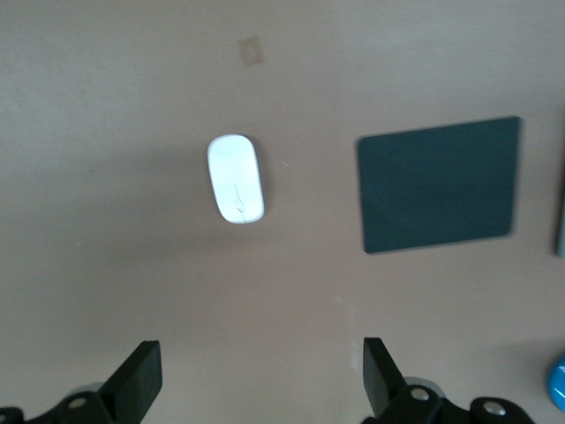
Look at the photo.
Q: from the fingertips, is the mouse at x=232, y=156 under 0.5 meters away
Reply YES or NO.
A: YES
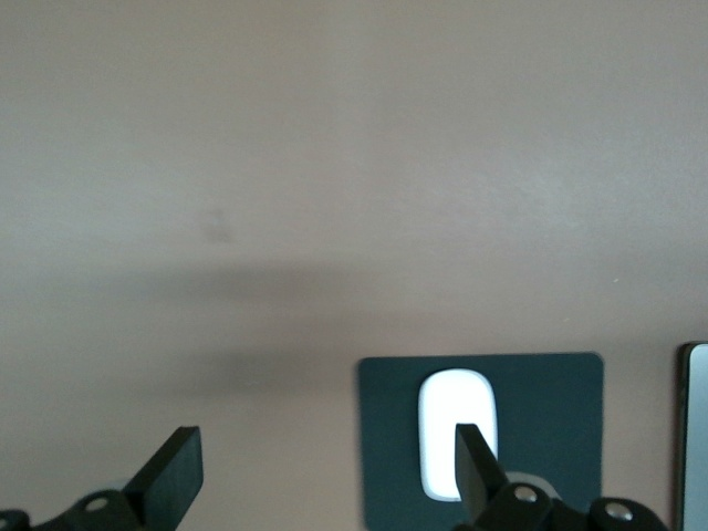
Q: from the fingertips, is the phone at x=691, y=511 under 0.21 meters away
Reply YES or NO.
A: NO
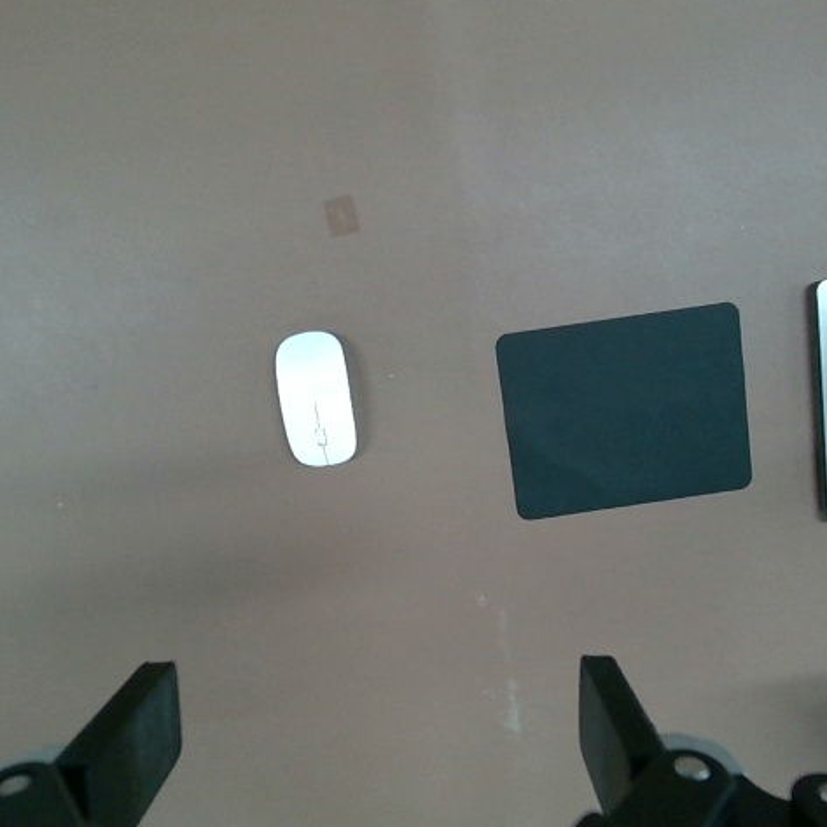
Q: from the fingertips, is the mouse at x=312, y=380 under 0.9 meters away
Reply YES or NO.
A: YES
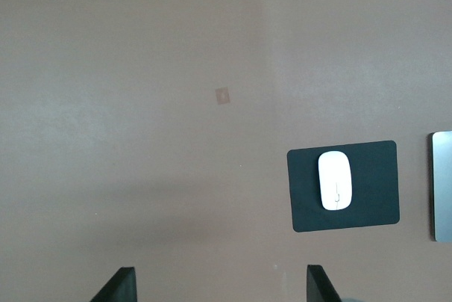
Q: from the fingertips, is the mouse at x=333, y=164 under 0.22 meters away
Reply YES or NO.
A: NO
